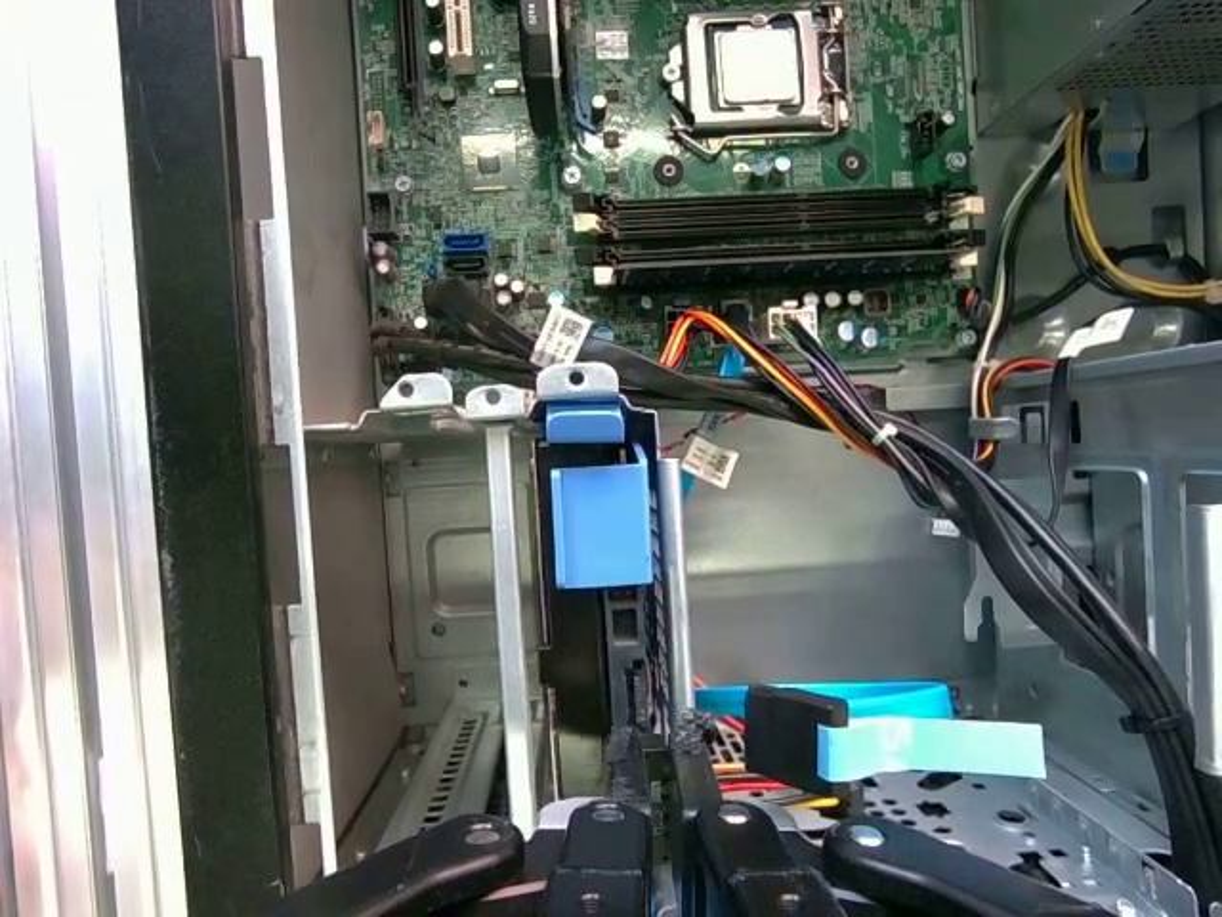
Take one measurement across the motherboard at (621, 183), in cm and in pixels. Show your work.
Physical size ≈ 24.4 cm
Endpoints: (365, 183), (970, 183)
Apparent size = 970 − 365 = 605 px
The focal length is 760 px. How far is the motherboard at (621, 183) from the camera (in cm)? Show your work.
Depth = focal length × physical size ÷ apparent size = 760 × 24.4 ÷ 605 = 30.7 cm
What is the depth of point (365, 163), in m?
0.295
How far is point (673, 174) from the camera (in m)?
0.301
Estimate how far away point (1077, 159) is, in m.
0.291
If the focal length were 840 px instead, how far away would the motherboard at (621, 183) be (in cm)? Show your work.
Depth = focal length × physical size ÷ apparent size = 840 × 24.4 ÷ 605 = 33.9 cm
